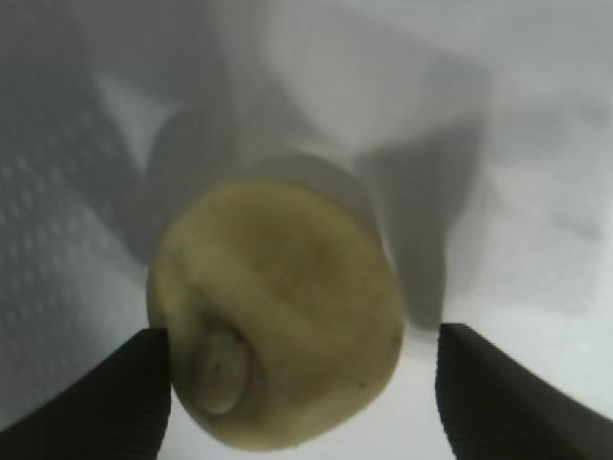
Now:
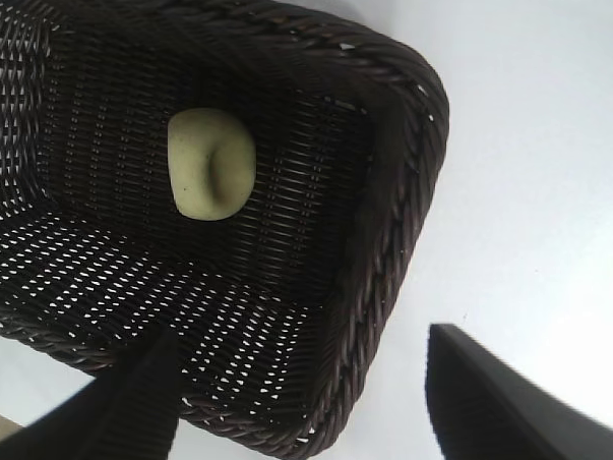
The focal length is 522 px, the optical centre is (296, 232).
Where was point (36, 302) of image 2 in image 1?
out of view
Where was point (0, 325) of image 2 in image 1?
out of view
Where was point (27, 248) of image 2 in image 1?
out of view
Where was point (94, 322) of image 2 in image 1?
out of view
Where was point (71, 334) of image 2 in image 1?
out of view
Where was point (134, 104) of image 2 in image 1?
out of view
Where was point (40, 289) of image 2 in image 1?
out of view
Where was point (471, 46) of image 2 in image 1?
out of view
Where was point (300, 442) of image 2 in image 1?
out of view
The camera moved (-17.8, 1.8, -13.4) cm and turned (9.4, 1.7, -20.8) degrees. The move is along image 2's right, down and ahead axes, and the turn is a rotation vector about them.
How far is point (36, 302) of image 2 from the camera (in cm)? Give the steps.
Same point in image 1: out of view, so can't triangulate
Depth by eye ≈ 28.8 cm
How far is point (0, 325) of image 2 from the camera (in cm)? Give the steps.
Same point in image 1: out of view, so can't triangulate
Depth by eye ≈ 28.2 cm
